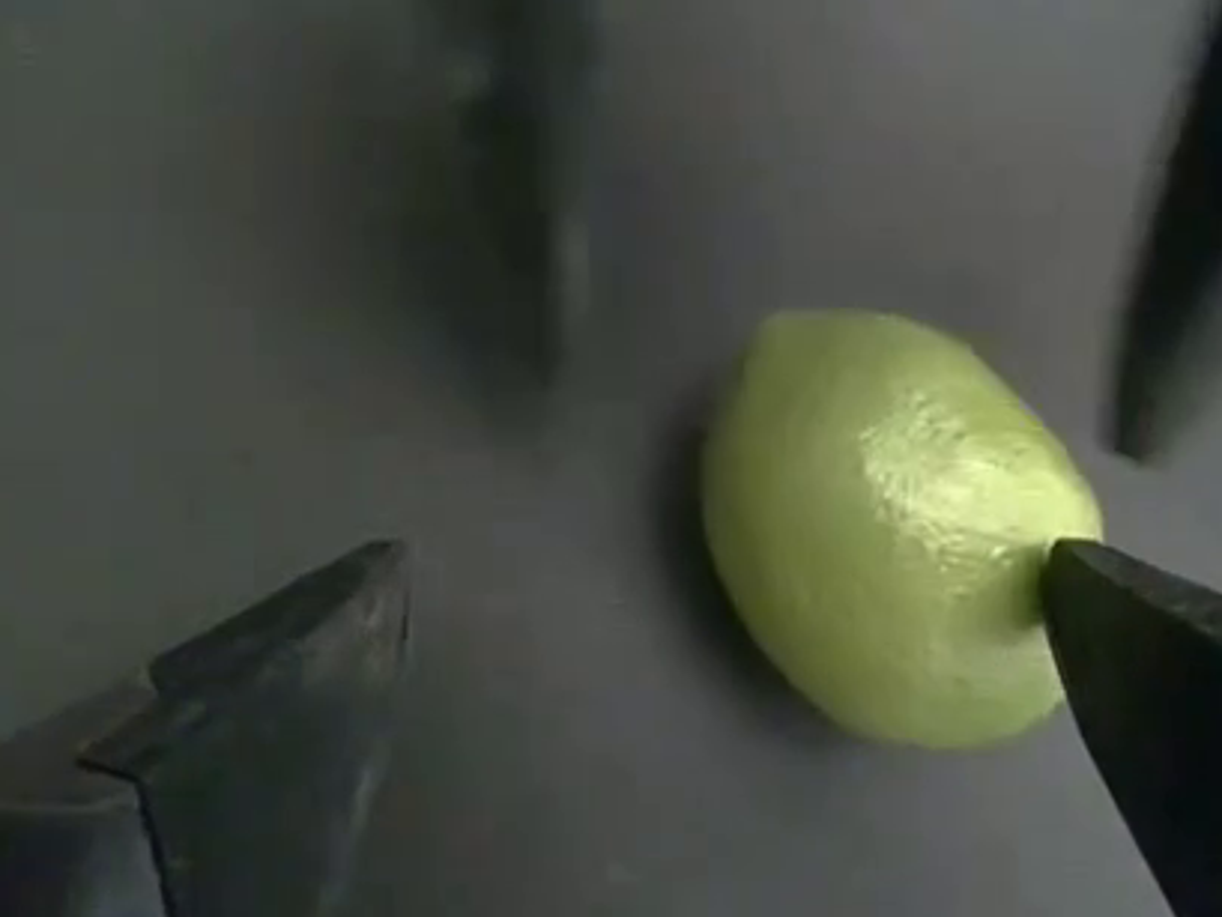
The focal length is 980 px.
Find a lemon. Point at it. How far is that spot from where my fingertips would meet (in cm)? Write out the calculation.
Where the fingertips would meet: at (736, 585), depth ≈ 10.9 cm
Lemon: at (897, 491), depth ≈ 12.0 cm
Ahead = object depth - fingertip depth = 12.0 - 10.9 = 1.1 cm
Right of the fingertips ≈ 2.1 cm
Down from the fingertips ≈ -1.0 cm
Straight-line distance = √(ahead² + right² + down²) = √(1.1² + 2.1² + (-1.0)²) = 2.6 cm
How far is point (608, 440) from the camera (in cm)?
15.8
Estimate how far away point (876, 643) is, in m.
0.119
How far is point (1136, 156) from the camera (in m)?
0.194
